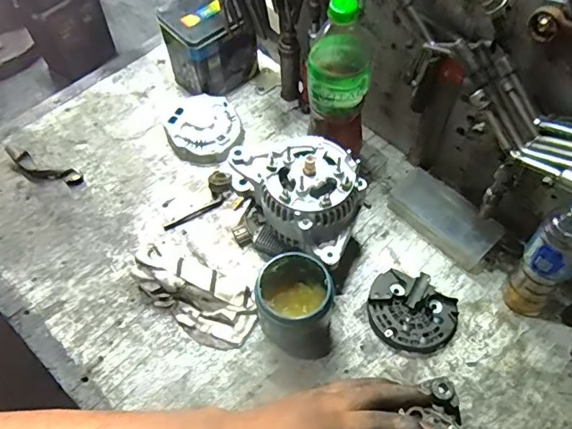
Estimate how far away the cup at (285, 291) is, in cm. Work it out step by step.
Edge pixels: (296, 251), (296, 357)
Actual span: about 13.2 cm
Apparent span = 357 - 251 = 106 px
Focal length: about 480 px
Distance = focal length * actual span / apparent span = 480 * 13.2 / 106 = 59.8 cm
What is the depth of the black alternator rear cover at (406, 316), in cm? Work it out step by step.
Edge pixels: (366, 311), (458, 311)
Actual span: about 12.2 cm
Apparent span = 458 - 366 = 92 px
Distance = focal length * actual span / apparent span = 480 * 12.2 / 92 = 63.7 cm
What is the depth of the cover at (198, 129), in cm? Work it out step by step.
Edge pixels: (164, 129), (243, 129)
Actual span: about 12.5 cm
Apparent span = 243 - 164 = 79 px
Distance = focal length * actual span / apparent span = 480 * 12.5 / 79 = 75.9 cm
